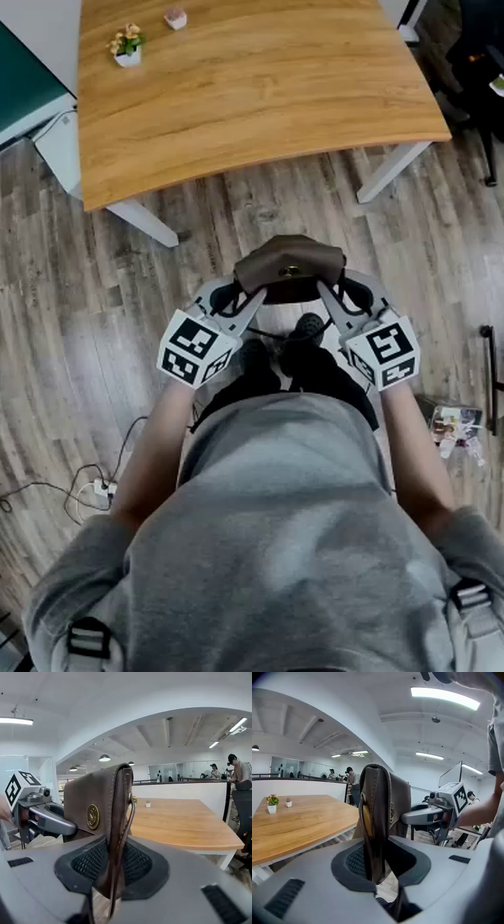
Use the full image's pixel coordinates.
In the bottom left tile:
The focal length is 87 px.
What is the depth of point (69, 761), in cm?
544.3
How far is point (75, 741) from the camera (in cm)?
229.8
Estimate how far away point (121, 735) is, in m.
4.06
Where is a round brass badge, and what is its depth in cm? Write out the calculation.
Location: (93, 816)
Endpoints: (93, 804), (93, 830)
Size in pixels = 830 - 804 = 26 px
Physical size ~ 3.4 cm
Distance = focal length * physical size / size in pixels = 87 * 3.4 / 26 = 11.4 cm
